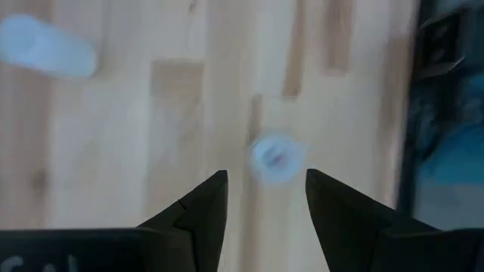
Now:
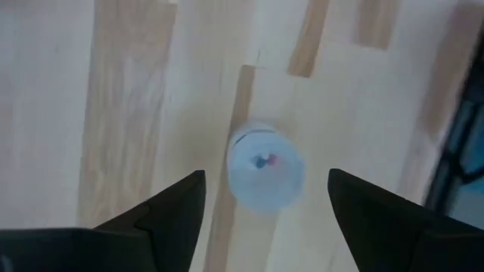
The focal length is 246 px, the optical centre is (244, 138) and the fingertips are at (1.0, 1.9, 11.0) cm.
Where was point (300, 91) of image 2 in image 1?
[294, 110]
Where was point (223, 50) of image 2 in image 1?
[237, 87]
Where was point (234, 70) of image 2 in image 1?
[247, 100]
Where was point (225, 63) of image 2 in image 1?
[240, 95]
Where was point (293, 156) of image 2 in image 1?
[294, 157]
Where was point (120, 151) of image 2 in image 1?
[173, 163]
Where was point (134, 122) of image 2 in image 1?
[181, 142]
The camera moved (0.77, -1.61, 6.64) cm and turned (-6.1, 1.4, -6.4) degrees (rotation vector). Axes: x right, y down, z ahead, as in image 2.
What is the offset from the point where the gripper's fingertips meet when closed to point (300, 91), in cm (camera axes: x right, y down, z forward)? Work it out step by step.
Same point in image 1: (294, 110)
Lens distortion: small
Without the rotation = (294, 110) rotated by (6.1, -1.4, 6.4) degrees = (293, 89)
Shift in x = 293 - 300 = -7 px, too small to triangulate
Depth by eye ≈ 15.4 cm
Right of the camera = (x - centre x) * depth / focal length = (300 - 244) * 15.4 / 246 = 3.5 cm
Down from the camera = (y - centre y) * depth / focal length = (91 - 138) * 15.4 / 246 = -2.9 cm
From the fingertips = (right, down, depth) - fingertips = (3.5, -2.9, 15.4) - (1.0, 1.9, 11.0) = (2.5, -4.8, 4.4) cm
Between the fingers? no
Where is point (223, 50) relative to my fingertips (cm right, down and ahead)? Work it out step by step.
Same point in image 1: (237, 87)
Lens distortion: small
Without the rotation = (237, 87) rotated by (6.1, -1.4, 6.4) degrees = (238, 58)
Shift in x = 238 - 223 = 15 px
Pixels from centre = 238 - 244 = -6 px
Depth = (focal length * move right - pixels from centre * move ahead) / shift = (246 * 0.77 - (-6) * 6.64) / 15 = (189.42 - (-39.84)) / 15 = 229.26 / 15 = 15.3 cm
Right of the camera = (x - centre x) * depth / focal length = (223 - 244) * 15.3 / 246 = -1.3 cm
Down from the camera = (y - centre y) * depth / focal length = (50 - 138) * 15.3 / 246 = -5.5 cm
From the fingertips = (right, down, depth) - fingertips = (-1.3, -5.5, 15.3) - (1.0, 1.9, 11.0) = (-2.3, -7.4, 4.3) cm
Between the fingers? no
